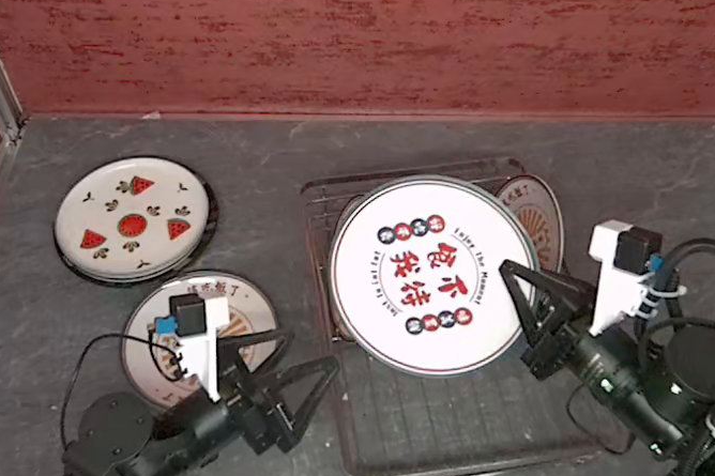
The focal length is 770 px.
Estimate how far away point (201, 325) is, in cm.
67.4
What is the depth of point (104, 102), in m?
1.263
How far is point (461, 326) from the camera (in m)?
0.749
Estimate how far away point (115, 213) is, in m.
1.088
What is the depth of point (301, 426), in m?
0.672
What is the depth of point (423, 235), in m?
0.738
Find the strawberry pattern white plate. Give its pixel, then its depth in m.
(124, 217), 1.083 m
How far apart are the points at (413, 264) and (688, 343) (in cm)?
26.2
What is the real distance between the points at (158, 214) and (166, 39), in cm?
27.3
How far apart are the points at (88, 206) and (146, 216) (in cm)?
8.7
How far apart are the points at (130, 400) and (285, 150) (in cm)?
64.9
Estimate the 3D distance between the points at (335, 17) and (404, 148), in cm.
23.2
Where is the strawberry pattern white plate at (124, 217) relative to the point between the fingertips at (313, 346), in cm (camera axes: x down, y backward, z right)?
-11.2, -34.3, -27.9
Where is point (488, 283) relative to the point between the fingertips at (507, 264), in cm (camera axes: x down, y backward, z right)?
1.9, -0.8, -1.7
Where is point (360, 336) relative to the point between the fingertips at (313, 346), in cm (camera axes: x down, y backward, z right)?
-0.5, -2.3, 4.5
